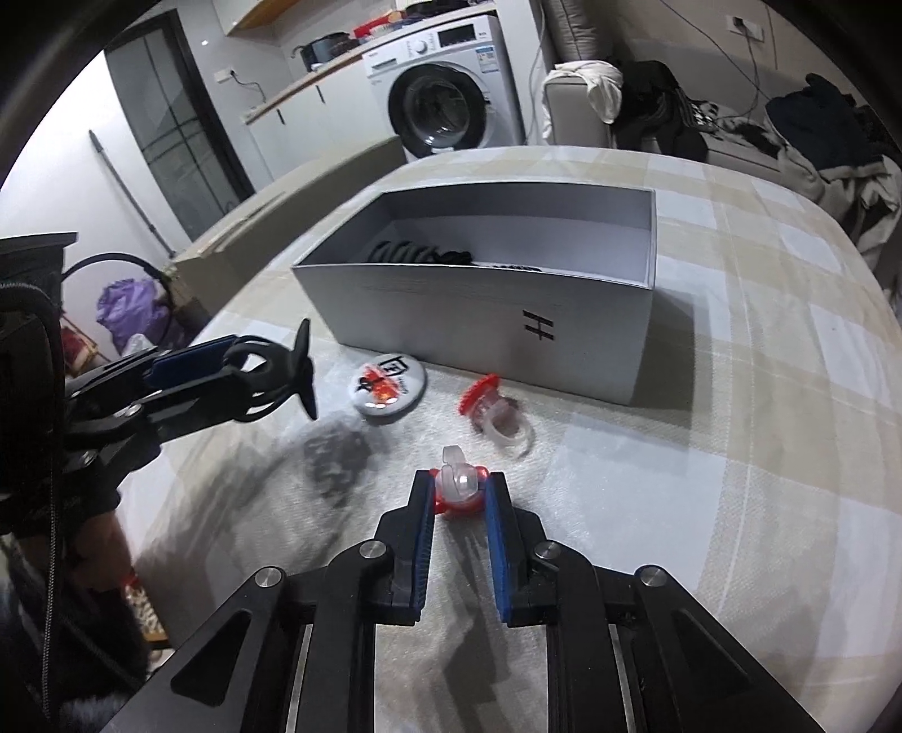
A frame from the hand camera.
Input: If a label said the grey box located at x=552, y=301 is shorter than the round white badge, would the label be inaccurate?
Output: yes
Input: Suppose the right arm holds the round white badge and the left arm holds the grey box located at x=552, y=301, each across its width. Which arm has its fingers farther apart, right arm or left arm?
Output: left arm
